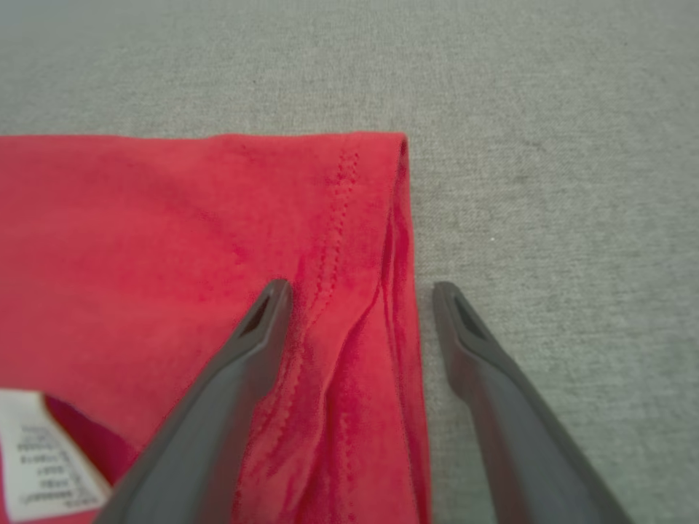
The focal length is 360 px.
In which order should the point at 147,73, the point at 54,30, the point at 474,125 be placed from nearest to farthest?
the point at 474,125 → the point at 147,73 → the point at 54,30

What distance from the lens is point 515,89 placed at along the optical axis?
14.2 centimetres

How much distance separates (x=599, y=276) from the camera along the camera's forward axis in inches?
3.85

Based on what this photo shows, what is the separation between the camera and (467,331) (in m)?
0.083

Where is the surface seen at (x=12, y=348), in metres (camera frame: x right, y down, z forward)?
(-0.092, 0.024, 0.094)

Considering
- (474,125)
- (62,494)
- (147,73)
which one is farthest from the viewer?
(147,73)

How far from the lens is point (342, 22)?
0.186 m

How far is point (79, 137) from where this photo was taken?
13.7 cm

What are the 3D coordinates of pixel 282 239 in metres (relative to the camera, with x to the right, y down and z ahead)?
(-0.020, -0.007, 0.109)

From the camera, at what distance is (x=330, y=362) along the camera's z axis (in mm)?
89

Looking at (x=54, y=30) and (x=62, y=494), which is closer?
(x=62, y=494)

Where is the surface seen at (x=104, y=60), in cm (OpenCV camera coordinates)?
(-13.3, -11.0, 19.0)

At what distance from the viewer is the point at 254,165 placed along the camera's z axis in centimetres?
12.1

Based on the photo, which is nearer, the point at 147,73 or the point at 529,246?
the point at 529,246

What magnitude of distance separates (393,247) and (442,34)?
0.421 ft

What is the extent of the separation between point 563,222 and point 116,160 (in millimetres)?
153

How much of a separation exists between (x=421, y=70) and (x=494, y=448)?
146 millimetres

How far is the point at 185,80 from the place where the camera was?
16.7 cm

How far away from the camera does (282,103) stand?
0.489 feet

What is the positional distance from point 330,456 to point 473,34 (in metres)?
0.186

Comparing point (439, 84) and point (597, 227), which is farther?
point (439, 84)

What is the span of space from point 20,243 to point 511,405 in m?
0.152
